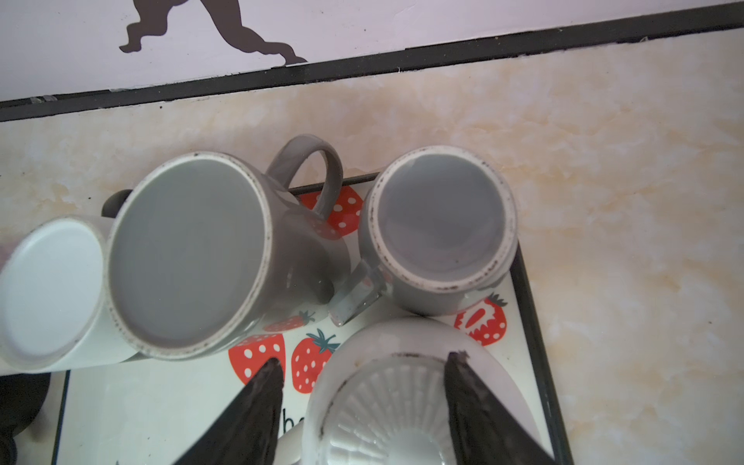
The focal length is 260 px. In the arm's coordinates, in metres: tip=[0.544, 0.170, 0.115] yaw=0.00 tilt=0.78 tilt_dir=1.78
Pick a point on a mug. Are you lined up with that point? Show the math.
Mug: pixel (228, 264)
Where the gripper would land, going straight down: (361, 367)
Gap right in the picture ≈ -0.044 m
Gap up in the picture ≈ 0.035 m
Picture right, in the arm's axes = (cos(yaw), sin(yaw)) = (cos(0.00), sin(0.00)) = (1.000, 0.000)
Picture up, in the arm's axes = (-sin(yaw), cos(yaw)) = (0.000, 1.000)
Move = gap right · picture right + gap up · picture up = -0.044 · (1.000, 0.000) + 0.035 · (0.000, 1.000) = (-0.044, 0.035) m
New position = tip + move = (0.544, 0.170) + (-0.044, 0.035) = (0.500, 0.205) m
Length of the move = √((-0.044)² + 0.035²) = 0.056 m
Lined up (within 0.02 m)? 0.056 ≥ 0.02, so no
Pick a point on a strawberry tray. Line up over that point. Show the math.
Strawberry tray: pixel (138, 409)
Where the gripper would land, going straight down: (361, 367)
Gap right in the picture ≈ -0.200 m
Gap up in the picture ≈ -0.052 m
Picture right, in the arm's axes = (cos(yaw), sin(yaw)) = (cos(0.00), sin(0.00)) = (1.000, 0.000)
Picture up, in the arm's axes = (-sin(yaw), cos(yaw)) = (0.000, 1.000)
Move = gap right · picture right + gap up · picture up = -0.200 · (1.000, 0.000) + (-0.052) · (0.000, 1.000) = (-0.200, -0.052) m
New position = tip + move = (0.544, 0.170) + (-0.200, -0.052) = (0.344, 0.118) m
Length of the move = √((-0.200)² + (-0.052)²) = 0.207 m
Lined up already (within 0.02 m)? 0.207 ≥ 0.02, so no
